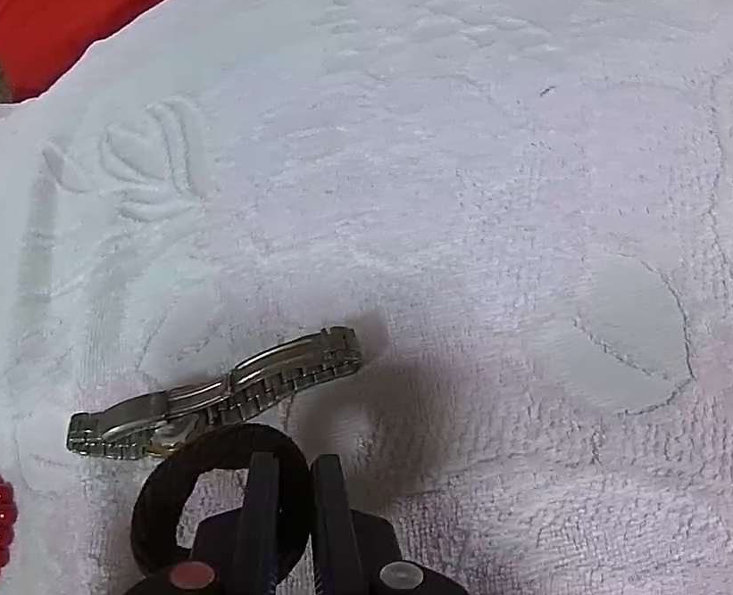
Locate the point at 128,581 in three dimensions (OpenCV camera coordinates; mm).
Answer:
(-74, 91, 147)

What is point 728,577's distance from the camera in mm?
101

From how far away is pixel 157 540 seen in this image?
0.394ft

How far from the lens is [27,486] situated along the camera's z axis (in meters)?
0.179

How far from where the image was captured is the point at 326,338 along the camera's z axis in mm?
160

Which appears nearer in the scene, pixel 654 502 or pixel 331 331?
pixel 654 502

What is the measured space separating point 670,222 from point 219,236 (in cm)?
16.5

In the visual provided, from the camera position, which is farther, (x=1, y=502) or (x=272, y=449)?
(x=1, y=502)

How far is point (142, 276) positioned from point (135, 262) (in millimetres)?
12

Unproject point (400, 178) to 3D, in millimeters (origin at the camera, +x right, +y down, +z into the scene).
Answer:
(13, -43, 197)

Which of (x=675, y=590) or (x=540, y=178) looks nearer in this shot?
(x=675, y=590)

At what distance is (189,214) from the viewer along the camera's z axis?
22.7cm

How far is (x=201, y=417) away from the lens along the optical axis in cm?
16.4

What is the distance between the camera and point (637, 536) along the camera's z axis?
11.6 centimetres

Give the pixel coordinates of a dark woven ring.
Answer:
(219, 494)

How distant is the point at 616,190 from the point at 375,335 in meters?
0.094

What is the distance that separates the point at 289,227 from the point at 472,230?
0.221 ft

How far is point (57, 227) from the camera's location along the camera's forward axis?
276mm
